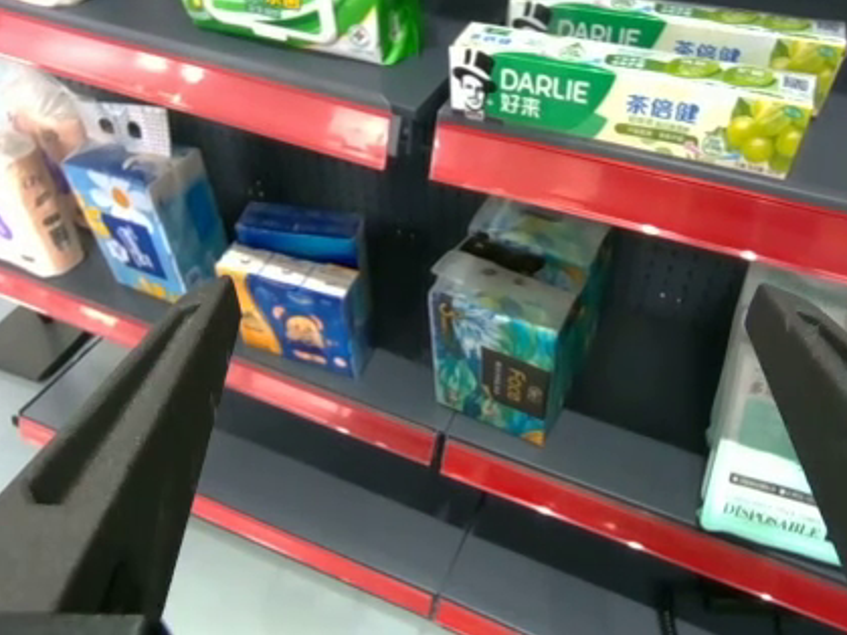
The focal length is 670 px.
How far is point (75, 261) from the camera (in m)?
0.824
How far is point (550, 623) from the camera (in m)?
0.864
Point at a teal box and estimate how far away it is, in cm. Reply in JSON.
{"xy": [146, 195], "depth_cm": 67.0}
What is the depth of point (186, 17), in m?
0.505
